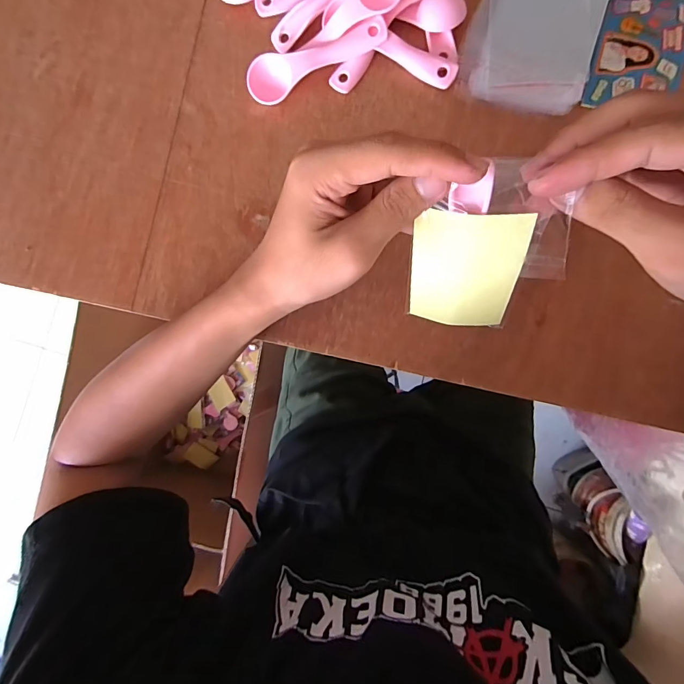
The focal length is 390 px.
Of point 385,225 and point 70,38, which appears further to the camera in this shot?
point 70,38

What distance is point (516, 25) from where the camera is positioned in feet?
0.958

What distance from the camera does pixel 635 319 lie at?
29.4 cm

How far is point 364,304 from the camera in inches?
12.15

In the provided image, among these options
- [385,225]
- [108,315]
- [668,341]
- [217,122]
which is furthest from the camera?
[108,315]

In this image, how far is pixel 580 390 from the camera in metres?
0.299

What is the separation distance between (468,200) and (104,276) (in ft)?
0.972

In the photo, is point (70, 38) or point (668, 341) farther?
point (70, 38)

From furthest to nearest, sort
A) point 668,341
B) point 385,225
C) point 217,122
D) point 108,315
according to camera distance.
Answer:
point 108,315, point 217,122, point 668,341, point 385,225

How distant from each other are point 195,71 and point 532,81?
0.910 feet

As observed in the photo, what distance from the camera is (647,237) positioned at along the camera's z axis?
0.165 metres

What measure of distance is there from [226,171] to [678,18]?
1.200 ft

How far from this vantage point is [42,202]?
0.336 meters

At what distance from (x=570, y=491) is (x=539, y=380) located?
103.8cm

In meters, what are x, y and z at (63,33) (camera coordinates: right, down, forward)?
(-0.267, -0.296, 0.345)

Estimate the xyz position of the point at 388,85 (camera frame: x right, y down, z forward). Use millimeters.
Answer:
(37, -210, 307)

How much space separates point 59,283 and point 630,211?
15.91 inches

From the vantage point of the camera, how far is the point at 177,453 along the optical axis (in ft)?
4.259

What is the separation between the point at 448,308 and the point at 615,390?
14.8cm

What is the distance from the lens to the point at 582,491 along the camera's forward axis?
1091 millimetres

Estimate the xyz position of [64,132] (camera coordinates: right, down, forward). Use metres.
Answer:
(-0.256, -0.193, 0.339)

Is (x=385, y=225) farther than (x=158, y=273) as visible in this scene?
No

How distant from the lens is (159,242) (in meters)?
0.323
